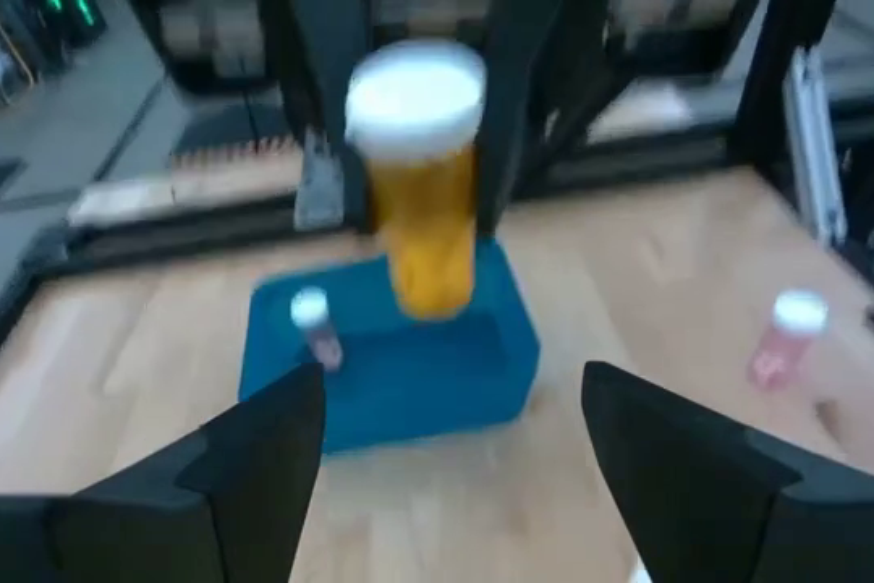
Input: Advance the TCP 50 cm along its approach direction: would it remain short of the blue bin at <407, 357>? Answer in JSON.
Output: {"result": false}
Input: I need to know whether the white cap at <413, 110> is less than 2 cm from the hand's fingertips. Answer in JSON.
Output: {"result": false}
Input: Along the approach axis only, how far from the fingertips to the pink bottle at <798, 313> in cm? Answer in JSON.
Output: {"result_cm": 18.6}
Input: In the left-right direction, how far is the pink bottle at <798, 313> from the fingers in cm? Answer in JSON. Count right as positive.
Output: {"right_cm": 21.6}
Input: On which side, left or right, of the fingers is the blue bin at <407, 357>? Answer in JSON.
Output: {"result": "left"}
